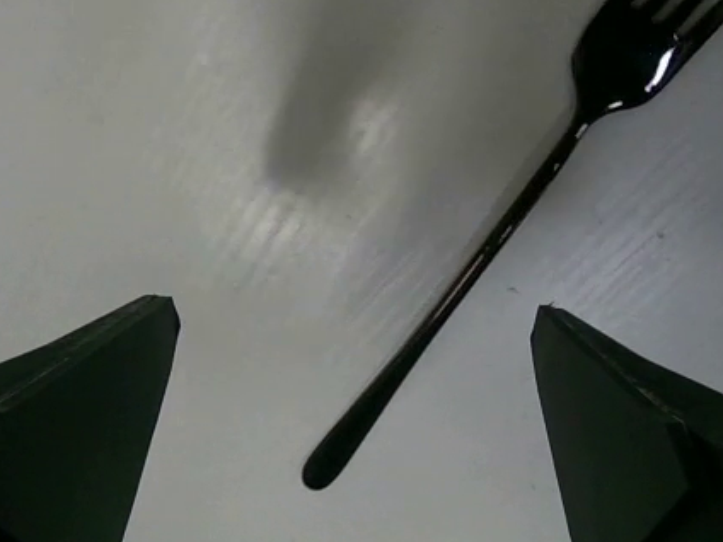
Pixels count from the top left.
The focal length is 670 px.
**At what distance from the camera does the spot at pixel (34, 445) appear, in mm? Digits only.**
92

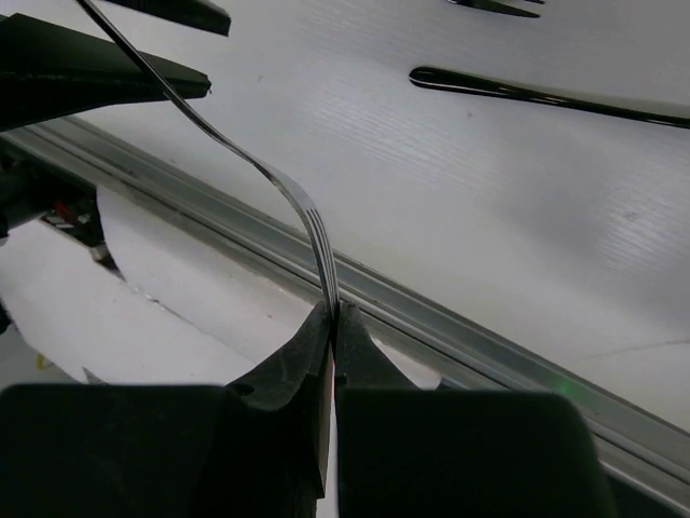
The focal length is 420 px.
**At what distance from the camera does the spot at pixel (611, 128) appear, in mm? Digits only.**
205

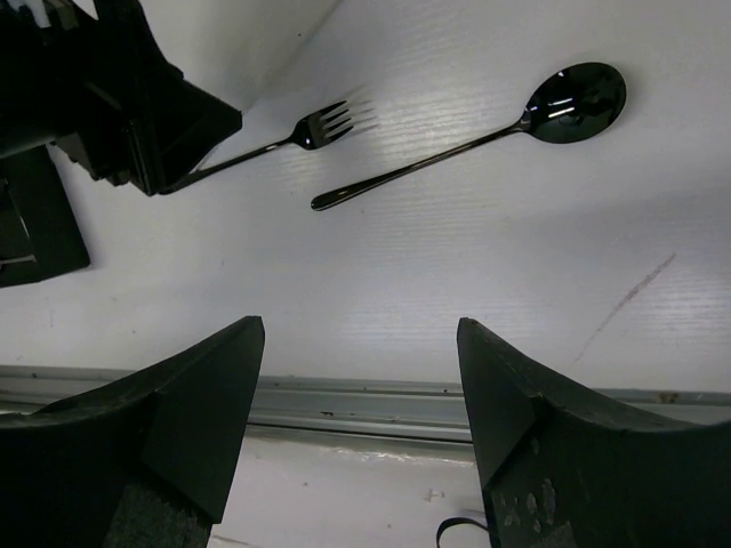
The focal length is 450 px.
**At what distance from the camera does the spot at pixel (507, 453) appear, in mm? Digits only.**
93

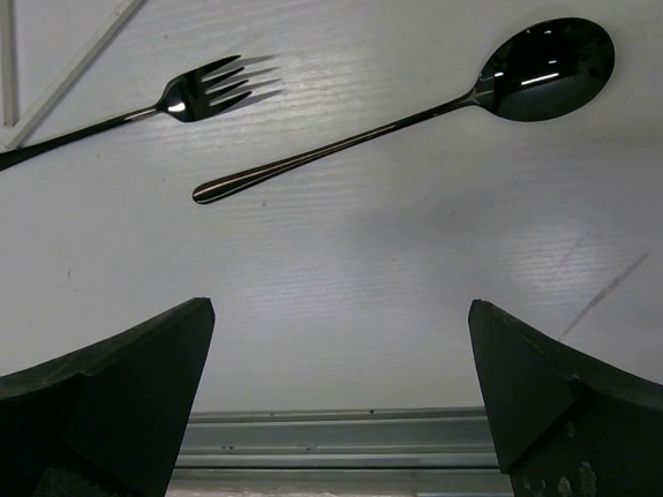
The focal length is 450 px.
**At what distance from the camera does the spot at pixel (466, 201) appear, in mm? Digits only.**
222

